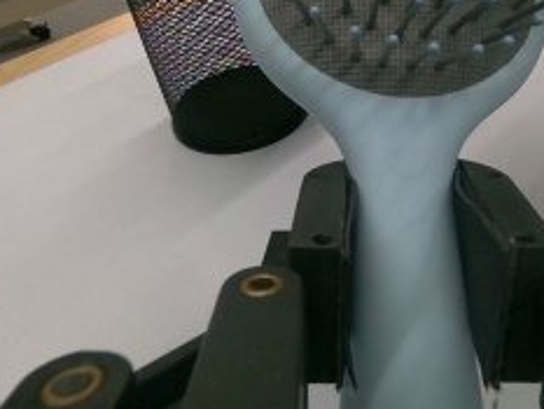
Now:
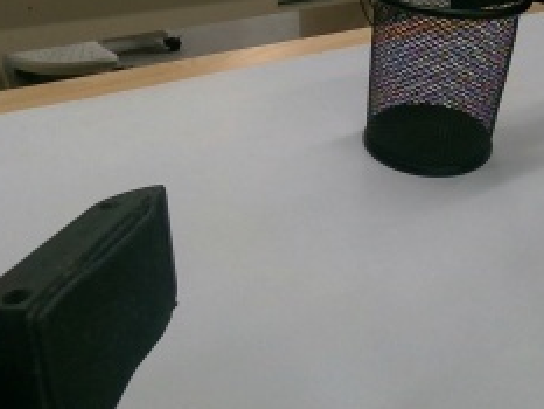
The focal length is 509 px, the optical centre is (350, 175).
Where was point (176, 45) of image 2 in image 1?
[44, 33]
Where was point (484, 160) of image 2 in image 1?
[301, 119]
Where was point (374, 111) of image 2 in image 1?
[167, 95]
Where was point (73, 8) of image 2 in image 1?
out of view
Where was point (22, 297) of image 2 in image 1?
on the gripper
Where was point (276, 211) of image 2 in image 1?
[71, 236]
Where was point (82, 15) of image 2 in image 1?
out of view
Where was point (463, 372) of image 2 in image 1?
hidden
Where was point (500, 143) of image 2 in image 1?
hidden
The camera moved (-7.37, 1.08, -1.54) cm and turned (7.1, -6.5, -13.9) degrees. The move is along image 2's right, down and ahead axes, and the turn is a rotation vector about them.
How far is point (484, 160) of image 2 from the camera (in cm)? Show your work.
In image 1: (301, 119)
Lens distortion: small
With the camera's turn undone = (301, 119) rotated by (-7.1, 6.5, 13.9) degrees = (366, 179)
Disparity in x = 366 - 484 = -118 px
Pixels from centre = 366 - 350 = 16 px
Depth = (focal length * move right - pixels from centre * move ahead) / disparity = (509 * (-7.37) - 16 * (-1.54)) / (-118) = (-3751.33 - (-24.64)) / (-118) = -3726.69 / (-118) = 31.6 cm
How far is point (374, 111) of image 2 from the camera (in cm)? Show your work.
In image 1: (167, 95)
Lens distortion: small
With the camera's turn undone = (167, 95) rotated by (-7.1, 6.5, 13.9) degrees = (247, 127)
Disparity in x = 247 - 374 = -127 px
Pixels from centre = 247 - 350 = -103 px
Depth = (focal length * move right - pixels from centre * move ahead) / disparity = (509 * (-7.37) - (-103) * (-1.54)) / (-127) = (-3751.33 - 158.62) / (-127) = -3909.95 / (-127) = 30.8 cm
